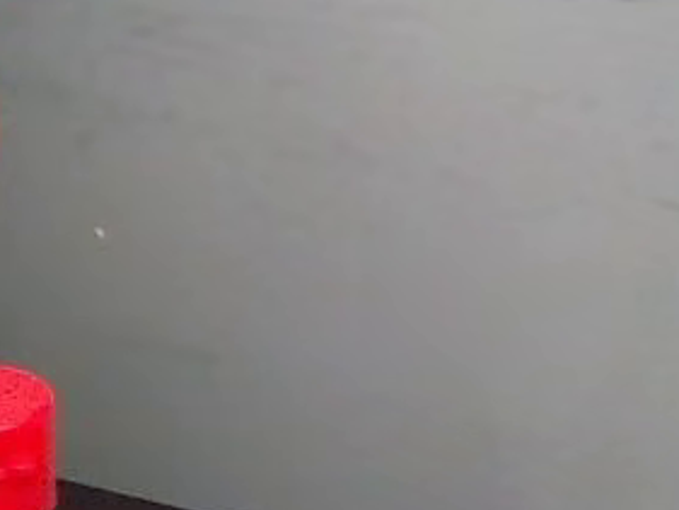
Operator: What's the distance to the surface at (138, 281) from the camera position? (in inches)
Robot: The depth is 30.1 inches.
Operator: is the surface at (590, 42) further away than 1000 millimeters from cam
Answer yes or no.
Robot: no
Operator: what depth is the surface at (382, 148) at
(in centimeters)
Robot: Approximately 69.9 centimeters.
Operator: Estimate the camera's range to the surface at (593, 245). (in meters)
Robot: About 0.682 meters from the camera.
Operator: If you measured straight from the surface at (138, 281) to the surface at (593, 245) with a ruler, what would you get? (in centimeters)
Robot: It comes to 35.2 centimeters.
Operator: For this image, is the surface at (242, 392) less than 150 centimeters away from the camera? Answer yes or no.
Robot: yes
